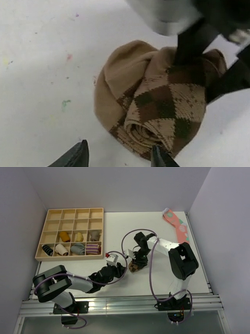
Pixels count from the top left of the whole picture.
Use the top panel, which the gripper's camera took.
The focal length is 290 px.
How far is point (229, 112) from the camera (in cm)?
28.0
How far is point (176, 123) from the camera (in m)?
0.19
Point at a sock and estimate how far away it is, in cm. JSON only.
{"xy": [158, 103], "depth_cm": 19.0}
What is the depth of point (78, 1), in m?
0.25
